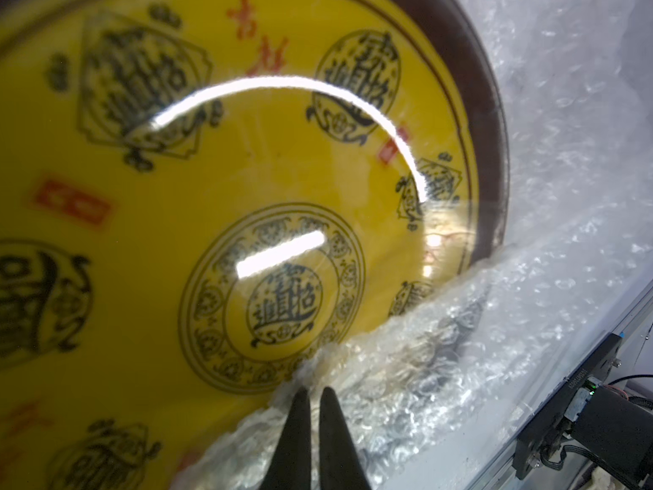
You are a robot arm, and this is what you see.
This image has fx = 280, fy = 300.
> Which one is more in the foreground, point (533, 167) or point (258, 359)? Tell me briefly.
Should be point (258, 359).
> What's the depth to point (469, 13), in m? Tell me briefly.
The camera is 0.078 metres from point (469, 13).
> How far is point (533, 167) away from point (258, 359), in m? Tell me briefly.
approx 0.120 metres
